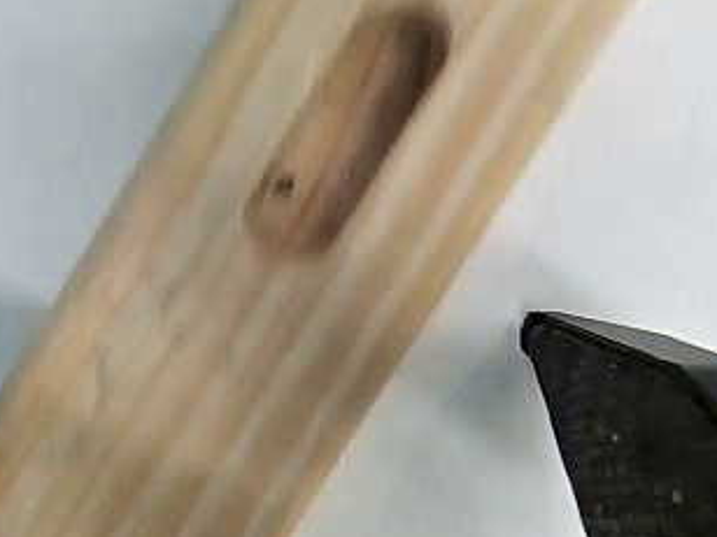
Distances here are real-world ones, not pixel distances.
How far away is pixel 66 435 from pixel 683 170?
9.4 centimetres

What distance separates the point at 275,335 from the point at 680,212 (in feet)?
0.203

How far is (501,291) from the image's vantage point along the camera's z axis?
0.357 ft

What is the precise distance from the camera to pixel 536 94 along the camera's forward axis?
0.100 metres

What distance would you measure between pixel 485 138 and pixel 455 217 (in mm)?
11

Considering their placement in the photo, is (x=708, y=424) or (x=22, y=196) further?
(x=22, y=196)

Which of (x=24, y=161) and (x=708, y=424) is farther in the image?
(x=24, y=161)

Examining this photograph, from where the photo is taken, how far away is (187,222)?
0.089 m

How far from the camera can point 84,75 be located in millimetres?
107

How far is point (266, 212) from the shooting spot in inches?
3.63

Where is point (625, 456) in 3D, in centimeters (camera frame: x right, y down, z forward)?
(2.9, 2.1, 8.3)

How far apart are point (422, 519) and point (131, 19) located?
0.088m

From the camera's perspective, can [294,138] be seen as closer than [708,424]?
No

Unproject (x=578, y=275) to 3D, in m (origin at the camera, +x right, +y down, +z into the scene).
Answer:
(0.031, 0.001, 0.110)

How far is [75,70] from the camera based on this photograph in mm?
107

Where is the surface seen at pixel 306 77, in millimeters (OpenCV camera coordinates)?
(-7, -25, 94)

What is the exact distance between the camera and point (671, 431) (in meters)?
0.074

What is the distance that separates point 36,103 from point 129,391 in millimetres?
51

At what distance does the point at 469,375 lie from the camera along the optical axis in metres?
0.107

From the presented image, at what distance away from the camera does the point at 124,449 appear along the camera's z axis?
0.088 meters
